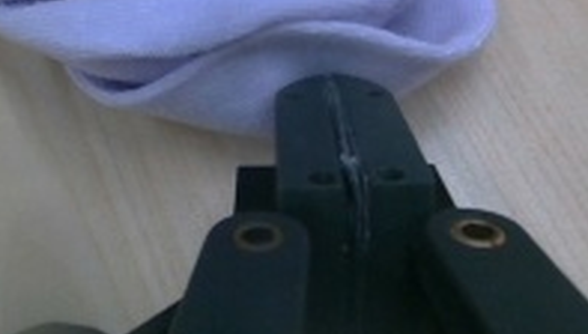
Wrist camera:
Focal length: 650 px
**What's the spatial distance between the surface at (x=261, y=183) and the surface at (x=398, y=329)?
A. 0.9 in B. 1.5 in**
A

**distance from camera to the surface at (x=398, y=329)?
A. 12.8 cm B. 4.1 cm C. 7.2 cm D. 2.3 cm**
C

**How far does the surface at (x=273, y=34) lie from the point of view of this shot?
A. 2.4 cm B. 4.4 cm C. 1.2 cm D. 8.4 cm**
D

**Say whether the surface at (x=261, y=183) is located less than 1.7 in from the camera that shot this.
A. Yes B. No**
B

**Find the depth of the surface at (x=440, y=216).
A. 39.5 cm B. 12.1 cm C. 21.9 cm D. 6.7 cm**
D

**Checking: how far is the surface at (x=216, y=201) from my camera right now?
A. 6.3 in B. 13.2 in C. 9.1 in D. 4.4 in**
D

